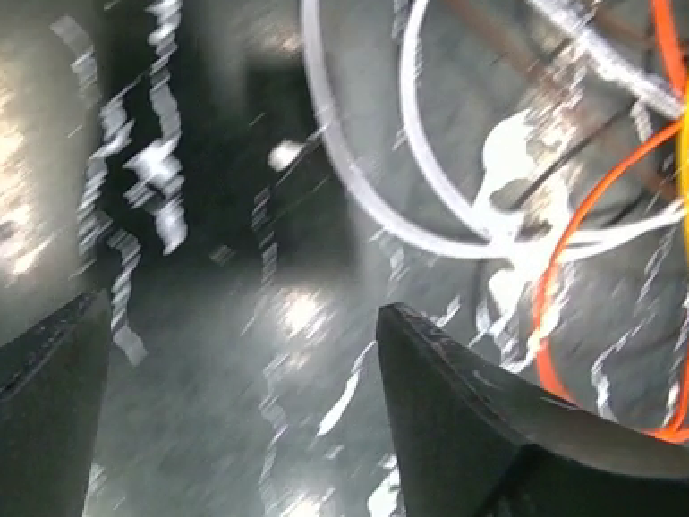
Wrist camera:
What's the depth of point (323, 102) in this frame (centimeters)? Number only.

16.5

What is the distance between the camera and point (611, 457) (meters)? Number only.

0.073

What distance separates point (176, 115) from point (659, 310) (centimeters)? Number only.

14.3

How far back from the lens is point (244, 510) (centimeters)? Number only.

20.1

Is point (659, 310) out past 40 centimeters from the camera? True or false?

false

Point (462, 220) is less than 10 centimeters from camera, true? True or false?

false

